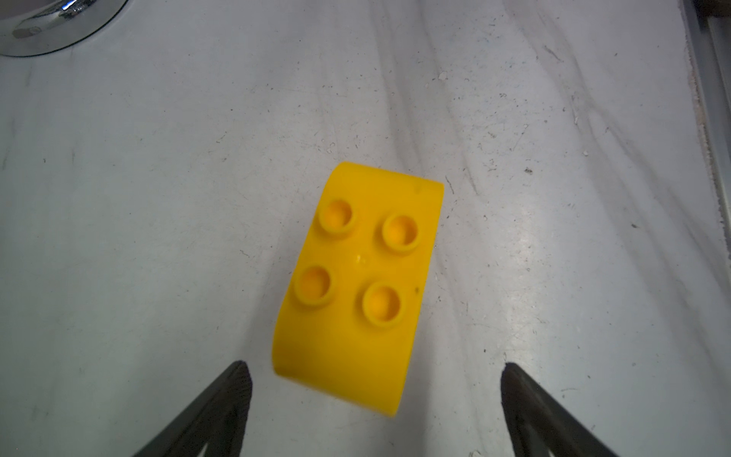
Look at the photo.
How far across, left or right, is the yellow lego brick at (351, 305) from the jaws (mm)? Roughly is fine. Format: JSON Positive means right.
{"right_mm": -7}
Which vertical adjustment, up or down in the camera picture, aims the jaws straight at the yellow lego brick at (351, 305)? Format: JSON
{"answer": "up"}
what is distance of the yellow lego brick at (351, 305) to the camera
Answer in mm. Roughly is fine. Format: JSON
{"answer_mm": 65}
